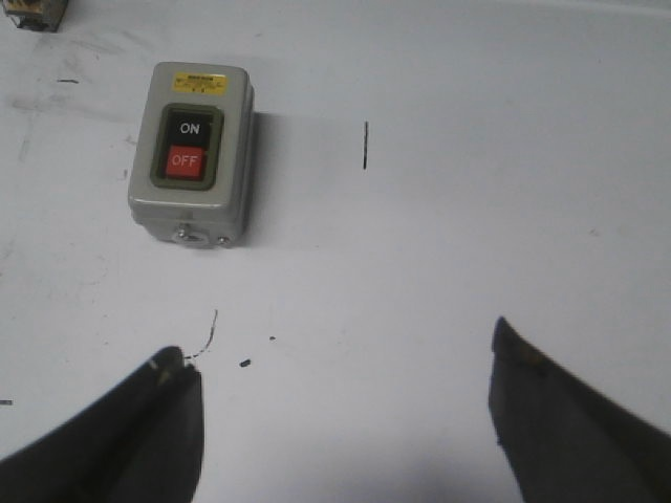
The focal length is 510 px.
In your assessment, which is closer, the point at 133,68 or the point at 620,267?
the point at 620,267

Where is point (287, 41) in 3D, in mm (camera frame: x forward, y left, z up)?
(385, 33, 147)

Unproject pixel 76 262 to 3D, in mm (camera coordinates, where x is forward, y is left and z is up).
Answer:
(310, 153, -14)

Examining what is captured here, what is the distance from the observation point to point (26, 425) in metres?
0.27

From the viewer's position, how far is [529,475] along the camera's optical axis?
0.319ft

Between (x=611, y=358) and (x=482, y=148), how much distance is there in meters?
0.15

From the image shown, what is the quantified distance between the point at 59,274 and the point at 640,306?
350 millimetres

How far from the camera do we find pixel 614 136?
36.8 cm

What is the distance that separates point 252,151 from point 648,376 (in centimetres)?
27.8

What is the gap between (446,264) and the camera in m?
0.32

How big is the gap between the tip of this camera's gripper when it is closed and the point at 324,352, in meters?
0.18

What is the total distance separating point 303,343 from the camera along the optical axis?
29.9 cm

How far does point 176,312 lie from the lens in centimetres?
30.1

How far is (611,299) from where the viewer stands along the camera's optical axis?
0.32m

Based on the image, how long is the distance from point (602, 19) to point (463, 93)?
0.14 meters

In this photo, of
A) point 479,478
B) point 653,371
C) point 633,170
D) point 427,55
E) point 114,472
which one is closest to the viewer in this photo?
point 114,472

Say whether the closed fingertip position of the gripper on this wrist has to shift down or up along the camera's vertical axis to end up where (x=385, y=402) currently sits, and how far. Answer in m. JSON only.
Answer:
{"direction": "down", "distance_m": 0.059}

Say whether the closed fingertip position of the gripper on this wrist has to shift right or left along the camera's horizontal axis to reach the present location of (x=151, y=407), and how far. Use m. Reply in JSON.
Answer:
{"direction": "left", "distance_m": 0.035}

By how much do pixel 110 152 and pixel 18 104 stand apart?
7.5 cm

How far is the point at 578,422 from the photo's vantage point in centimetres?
7.9

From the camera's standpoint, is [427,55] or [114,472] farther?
[427,55]

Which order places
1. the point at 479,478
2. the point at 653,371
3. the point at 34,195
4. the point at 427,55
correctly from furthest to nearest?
the point at 427,55 > the point at 34,195 > the point at 653,371 > the point at 479,478

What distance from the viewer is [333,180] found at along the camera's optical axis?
13.45 inches

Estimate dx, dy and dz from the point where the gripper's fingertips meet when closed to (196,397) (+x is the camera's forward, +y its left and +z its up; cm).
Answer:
(0.0, 3.4, -0.4)

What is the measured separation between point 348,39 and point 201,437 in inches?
13.15

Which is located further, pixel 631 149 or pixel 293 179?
pixel 631 149

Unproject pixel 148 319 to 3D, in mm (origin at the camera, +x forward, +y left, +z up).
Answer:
(299, 106, -46)
